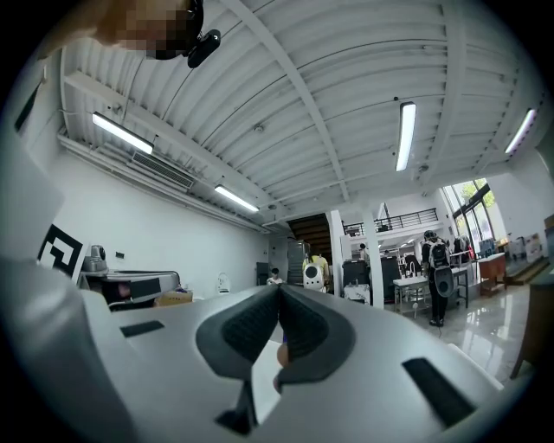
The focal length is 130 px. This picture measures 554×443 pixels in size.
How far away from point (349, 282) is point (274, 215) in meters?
2.827

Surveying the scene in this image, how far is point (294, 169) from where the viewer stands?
7.606ft

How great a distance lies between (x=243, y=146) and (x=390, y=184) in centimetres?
328.9

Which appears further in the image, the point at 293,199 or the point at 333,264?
the point at 293,199

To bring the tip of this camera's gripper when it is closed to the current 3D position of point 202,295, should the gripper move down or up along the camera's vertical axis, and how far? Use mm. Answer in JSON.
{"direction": "down", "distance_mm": 1754}

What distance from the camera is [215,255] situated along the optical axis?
3.250m

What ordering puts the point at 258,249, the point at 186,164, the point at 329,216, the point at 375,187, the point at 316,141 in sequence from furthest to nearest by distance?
the point at 258,249
the point at 329,216
the point at 375,187
the point at 186,164
the point at 316,141

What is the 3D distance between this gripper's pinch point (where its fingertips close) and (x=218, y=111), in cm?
199.7

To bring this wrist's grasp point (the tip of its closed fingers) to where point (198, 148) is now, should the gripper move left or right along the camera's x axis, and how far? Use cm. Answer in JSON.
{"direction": "left", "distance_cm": 127.5}

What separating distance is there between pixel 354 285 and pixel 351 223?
21.154ft

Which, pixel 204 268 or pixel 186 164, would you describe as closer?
pixel 186 164

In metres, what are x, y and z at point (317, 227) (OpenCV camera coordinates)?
(1.190, 0.210, 4.148)

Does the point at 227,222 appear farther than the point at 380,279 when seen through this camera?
Yes

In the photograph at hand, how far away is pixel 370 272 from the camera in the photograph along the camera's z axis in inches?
107.46

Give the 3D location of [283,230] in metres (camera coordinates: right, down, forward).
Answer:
(0.108, 0.344, 4.917)

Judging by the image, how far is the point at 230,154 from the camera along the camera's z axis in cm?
195.4

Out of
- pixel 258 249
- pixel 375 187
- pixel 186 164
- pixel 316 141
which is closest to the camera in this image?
pixel 316 141

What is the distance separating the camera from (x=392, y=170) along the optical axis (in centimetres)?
197.1

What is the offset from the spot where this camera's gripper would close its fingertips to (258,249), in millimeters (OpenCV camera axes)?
(-817, 989, 4621)

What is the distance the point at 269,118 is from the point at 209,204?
256.3 cm

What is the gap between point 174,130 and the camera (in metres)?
1.338

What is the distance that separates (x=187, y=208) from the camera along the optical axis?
2837 millimetres

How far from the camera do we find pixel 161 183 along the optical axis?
2.054 meters

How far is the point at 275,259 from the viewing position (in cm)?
510.8

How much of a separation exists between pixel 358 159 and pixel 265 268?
14.059ft

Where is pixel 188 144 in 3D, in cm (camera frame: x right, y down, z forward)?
(-138.0, -114.7, 154.4)

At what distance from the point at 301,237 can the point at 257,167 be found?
2.999m
